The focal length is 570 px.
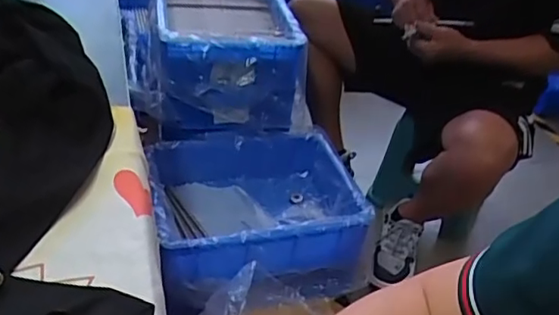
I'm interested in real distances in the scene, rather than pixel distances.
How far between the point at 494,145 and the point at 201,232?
23.25 inches

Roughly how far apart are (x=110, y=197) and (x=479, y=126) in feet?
2.650

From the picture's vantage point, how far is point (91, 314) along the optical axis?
12.52 inches

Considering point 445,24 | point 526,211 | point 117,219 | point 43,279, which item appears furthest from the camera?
point 526,211

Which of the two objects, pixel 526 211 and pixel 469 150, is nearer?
pixel 469 150

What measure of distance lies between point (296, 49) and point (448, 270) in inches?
36.14

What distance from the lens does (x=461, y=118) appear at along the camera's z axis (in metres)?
1.081

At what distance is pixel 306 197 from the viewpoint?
50.35 inches

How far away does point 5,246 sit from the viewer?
0.345 meters

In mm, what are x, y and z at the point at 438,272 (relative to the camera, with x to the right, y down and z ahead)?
(94, 68, 335)

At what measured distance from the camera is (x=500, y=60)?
111.0cm

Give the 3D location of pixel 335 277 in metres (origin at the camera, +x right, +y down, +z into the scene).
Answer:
(0.113, 0.240, 1.134)

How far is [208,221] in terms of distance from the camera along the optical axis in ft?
3.870

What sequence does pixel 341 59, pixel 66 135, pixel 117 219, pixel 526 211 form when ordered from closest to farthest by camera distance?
pixel 117 219
pixel 66 135
pixel 341 59
pixel 526 211

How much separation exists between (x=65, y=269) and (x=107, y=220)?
48 millimetres

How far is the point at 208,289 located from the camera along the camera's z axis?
3.376 feet

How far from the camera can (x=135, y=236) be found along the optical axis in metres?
0.378

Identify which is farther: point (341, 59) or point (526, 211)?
point (526, 211)

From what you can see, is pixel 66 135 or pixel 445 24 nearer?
pixel 66 135

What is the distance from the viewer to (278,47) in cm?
118.7

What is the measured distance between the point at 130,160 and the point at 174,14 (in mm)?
1140

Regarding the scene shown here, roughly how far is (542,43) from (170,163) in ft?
2.540

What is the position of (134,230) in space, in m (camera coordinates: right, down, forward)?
(-0.098, 0.049, 0.382)
